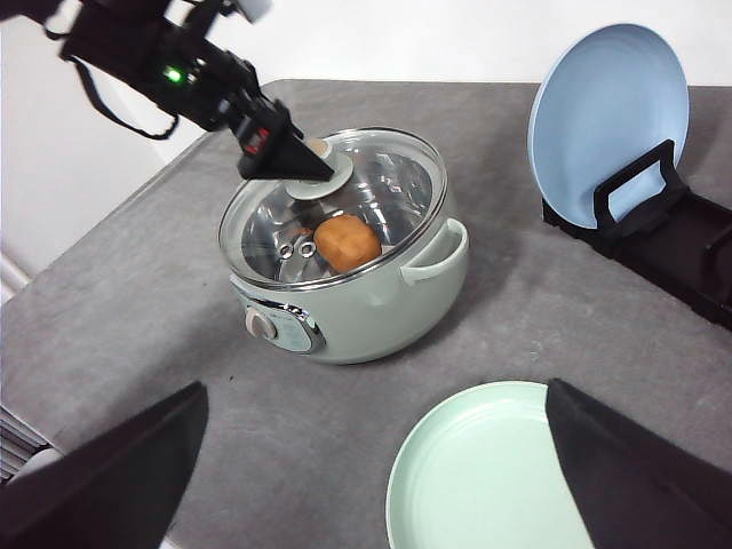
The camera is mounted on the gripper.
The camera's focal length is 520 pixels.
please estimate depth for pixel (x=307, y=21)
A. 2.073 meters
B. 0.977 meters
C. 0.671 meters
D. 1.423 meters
B. 0.977 meters
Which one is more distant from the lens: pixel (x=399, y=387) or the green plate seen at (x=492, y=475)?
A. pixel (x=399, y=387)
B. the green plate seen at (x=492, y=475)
A. pixel (x=399, y=387)
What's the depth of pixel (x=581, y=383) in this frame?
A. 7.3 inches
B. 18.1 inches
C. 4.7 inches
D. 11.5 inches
B. 18.1 inches
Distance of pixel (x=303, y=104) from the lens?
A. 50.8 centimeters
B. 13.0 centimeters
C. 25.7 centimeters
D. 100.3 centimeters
D. 100.3 centimeters
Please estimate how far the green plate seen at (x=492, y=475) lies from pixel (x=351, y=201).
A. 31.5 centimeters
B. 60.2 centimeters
A. 31.5 centimeters
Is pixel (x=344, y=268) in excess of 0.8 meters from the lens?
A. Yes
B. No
B. No
